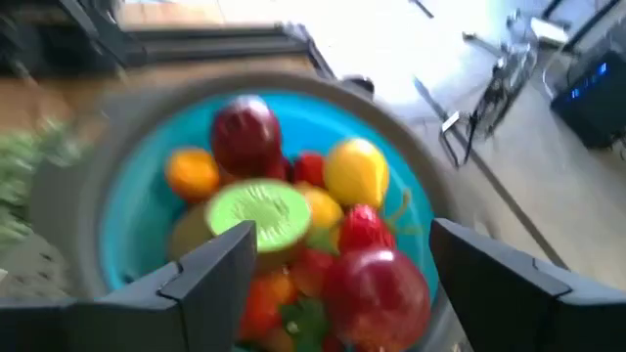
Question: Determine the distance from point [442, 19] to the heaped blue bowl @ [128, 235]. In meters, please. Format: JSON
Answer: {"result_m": 3.175}

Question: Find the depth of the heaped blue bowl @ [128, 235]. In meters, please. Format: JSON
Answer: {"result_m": 0.157}

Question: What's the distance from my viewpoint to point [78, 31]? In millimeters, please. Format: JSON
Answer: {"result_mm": 422}

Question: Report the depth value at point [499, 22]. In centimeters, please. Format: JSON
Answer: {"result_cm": 298.1}

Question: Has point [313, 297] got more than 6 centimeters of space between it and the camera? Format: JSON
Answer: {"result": true}

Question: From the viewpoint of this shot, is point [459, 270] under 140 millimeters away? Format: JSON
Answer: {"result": true}

